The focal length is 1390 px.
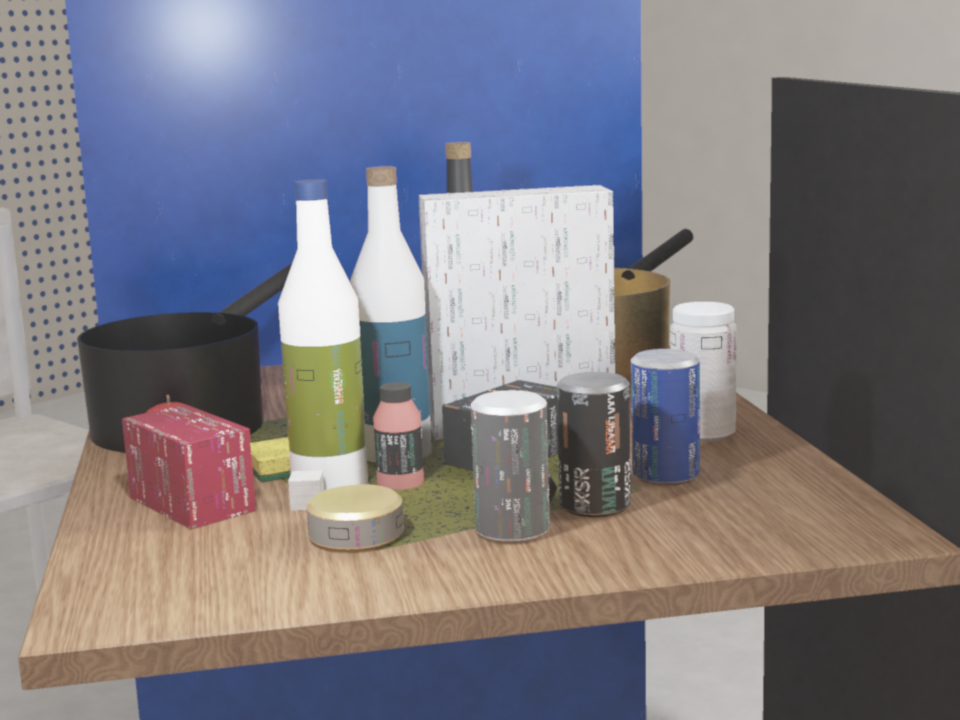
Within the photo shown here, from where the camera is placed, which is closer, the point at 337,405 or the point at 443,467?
the point at 337,405

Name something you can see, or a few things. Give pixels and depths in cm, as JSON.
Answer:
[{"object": "bottle", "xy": [322, 352], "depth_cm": 131.5}]

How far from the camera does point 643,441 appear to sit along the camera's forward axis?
134.2 cm

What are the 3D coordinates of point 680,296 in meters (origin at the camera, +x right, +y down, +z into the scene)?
(0.641, -0.203, 4.449)

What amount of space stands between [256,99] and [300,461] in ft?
2.351

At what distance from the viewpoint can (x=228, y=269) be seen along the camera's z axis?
1936mm

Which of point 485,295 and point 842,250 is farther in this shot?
point 842,250

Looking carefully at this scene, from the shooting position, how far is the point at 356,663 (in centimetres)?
210.7

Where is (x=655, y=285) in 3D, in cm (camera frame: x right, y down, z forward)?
(22.8, -9.7, 181.0)

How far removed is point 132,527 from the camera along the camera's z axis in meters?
1.286

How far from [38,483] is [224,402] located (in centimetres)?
83.3

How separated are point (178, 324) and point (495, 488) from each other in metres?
0.619

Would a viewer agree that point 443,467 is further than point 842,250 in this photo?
No

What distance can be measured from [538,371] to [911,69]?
8.655ft

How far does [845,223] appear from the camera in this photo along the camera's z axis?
1729mm

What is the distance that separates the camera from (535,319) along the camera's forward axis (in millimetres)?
1501

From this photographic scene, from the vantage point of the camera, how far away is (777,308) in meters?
1.968

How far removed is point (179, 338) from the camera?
1671 millimetres
